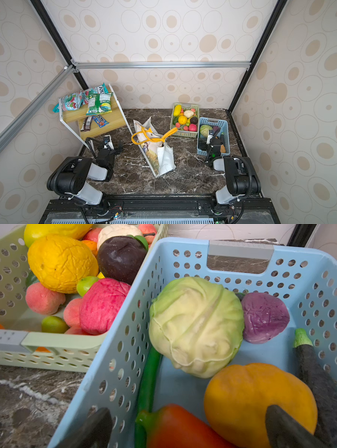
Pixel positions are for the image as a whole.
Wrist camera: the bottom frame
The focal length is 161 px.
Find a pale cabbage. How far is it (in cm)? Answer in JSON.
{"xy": [195, 325], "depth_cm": 13.1}
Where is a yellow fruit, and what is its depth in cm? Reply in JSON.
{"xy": [252, 399], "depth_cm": 11.6}
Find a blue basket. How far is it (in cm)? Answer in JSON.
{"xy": [118, 355], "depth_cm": 12.2}
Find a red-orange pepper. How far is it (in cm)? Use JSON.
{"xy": [190, 436], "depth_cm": 11.4}
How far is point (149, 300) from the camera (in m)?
0.179
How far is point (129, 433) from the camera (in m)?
0.148
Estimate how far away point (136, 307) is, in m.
0.149
